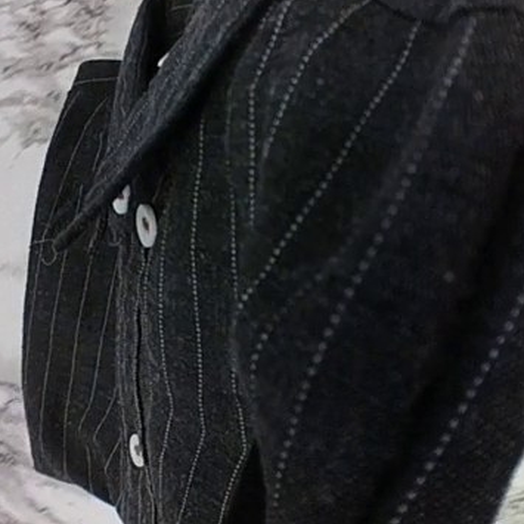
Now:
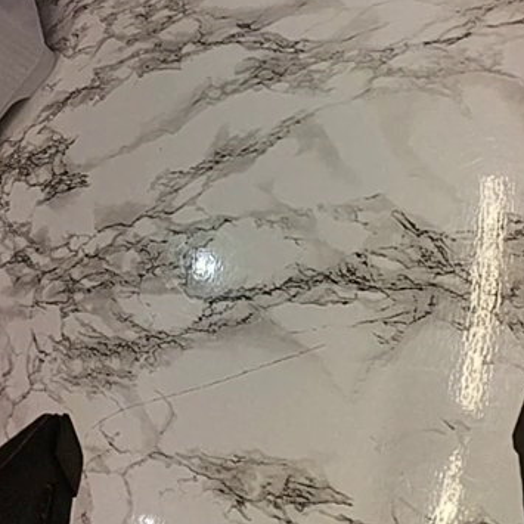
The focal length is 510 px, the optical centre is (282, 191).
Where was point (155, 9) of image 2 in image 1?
[51, 22]
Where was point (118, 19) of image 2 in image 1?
out of view
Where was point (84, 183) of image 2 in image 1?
out of view
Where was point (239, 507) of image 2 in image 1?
out of view
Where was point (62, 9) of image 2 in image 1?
out of view
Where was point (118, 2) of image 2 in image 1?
out of view
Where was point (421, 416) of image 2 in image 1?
out of view
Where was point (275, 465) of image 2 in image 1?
out of view
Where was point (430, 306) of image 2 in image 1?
out of view
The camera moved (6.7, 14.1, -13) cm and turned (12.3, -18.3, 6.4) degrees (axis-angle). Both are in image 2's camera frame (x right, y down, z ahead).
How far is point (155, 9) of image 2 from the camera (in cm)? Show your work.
In image 1: (51, 22)
Lens distortion: too large to triangulate
Depth ≈ 43.6 cm
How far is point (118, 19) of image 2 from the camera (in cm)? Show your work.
In image 1: out of view, so can't triangulate
Depth ≈ 46.1 cm
